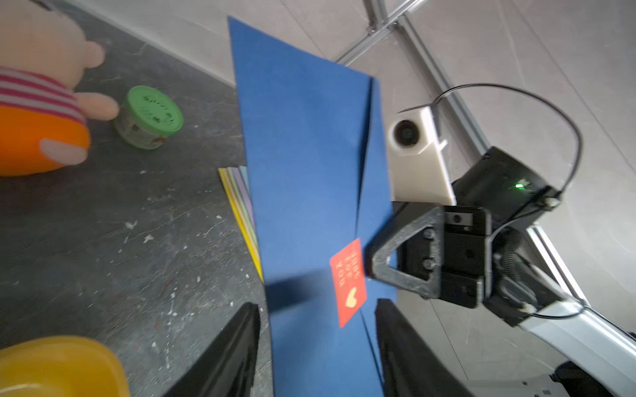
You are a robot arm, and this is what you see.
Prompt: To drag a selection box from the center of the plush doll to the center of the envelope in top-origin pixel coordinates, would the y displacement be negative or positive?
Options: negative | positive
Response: positive

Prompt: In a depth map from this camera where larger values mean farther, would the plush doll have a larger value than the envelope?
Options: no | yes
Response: yes

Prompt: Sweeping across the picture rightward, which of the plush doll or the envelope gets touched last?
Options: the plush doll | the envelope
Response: the envelope

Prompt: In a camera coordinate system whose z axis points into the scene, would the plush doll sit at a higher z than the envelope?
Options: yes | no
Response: yes

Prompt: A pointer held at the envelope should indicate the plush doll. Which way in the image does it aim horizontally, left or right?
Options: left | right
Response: left

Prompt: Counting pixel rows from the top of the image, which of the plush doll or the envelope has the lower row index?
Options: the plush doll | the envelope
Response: the plush doll

